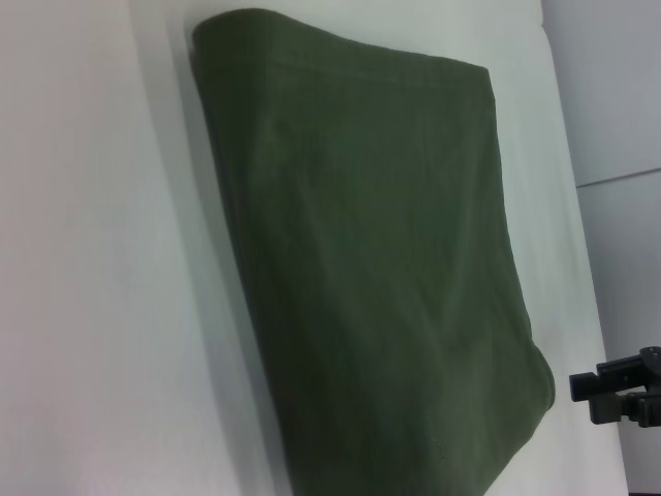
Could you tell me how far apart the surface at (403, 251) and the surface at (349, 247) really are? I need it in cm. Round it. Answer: ~4 cm.
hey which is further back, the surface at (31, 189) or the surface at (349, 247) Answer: The surface at (349, 247).
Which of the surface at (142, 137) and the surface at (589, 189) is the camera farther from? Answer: The surface at (589, 189).
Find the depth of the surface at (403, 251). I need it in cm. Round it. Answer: ~28 cm.
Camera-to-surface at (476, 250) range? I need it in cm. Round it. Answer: ~35 cm.
